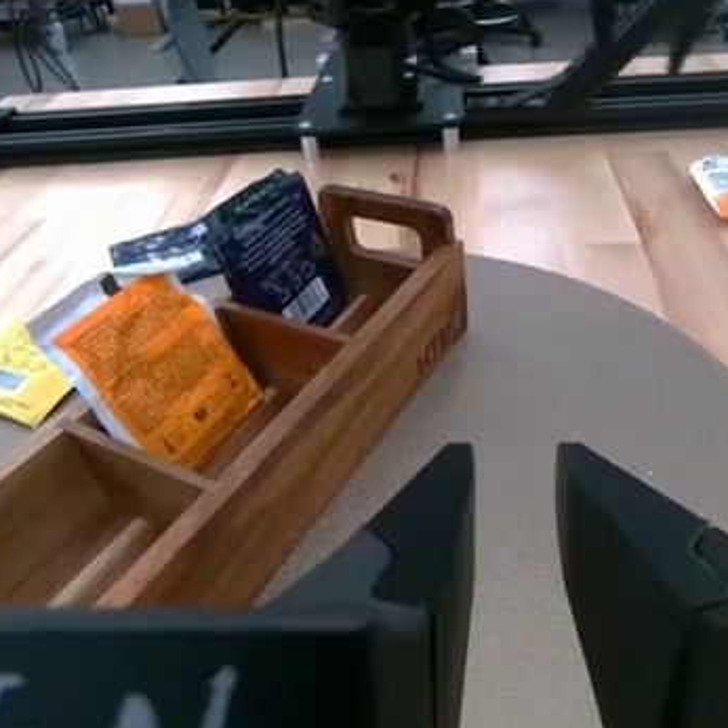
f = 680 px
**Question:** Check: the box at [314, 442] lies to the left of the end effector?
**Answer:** Yes.

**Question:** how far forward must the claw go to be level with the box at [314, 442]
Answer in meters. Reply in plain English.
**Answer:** Looking down the gripper's axis, the fingertips are behind the box at [314, 442] by 0.117 meters.

